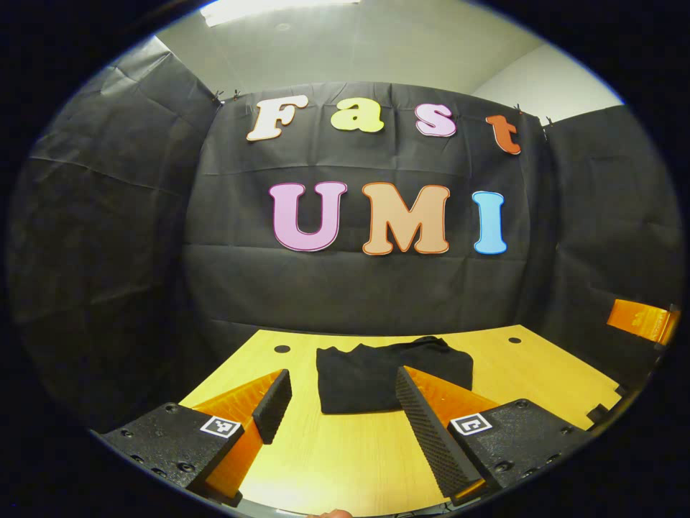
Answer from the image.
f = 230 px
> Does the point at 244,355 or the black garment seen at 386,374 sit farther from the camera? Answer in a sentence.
Comparing the point at 244,355 with the black garment seen at 386,374, the object at greater depth is the point at 244,355.
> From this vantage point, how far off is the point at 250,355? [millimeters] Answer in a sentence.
Along the camera's viewing axis, the point at 250,355 is 527 mm out.
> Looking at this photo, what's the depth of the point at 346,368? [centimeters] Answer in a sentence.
The point at 346,368 appears at a camera distance of 45.7 cm.
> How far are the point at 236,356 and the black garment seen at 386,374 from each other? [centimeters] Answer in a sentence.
The estimated distance from the black garment seen at 386,374 to the point at 236,356 is 39.1 cm.
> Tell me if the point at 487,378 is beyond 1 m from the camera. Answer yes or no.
No
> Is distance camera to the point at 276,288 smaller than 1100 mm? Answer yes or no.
Yes
